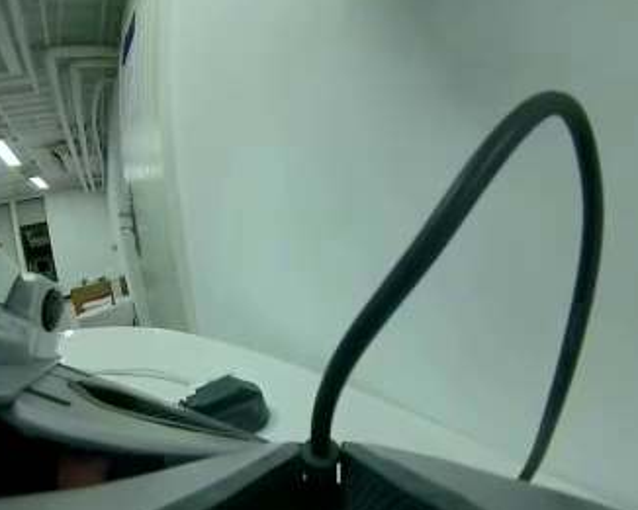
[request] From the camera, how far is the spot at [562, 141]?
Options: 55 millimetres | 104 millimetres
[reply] 104 millimetres
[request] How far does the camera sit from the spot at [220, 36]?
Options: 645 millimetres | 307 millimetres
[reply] 307 millimetres
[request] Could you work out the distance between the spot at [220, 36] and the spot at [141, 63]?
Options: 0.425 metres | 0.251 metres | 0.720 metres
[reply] 0.425 metres
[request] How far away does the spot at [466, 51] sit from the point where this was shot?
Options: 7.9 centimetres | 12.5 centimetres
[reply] 12.5 centimetres
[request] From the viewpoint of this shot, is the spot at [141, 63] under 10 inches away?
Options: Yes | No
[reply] No
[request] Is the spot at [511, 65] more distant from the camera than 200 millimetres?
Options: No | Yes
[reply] No
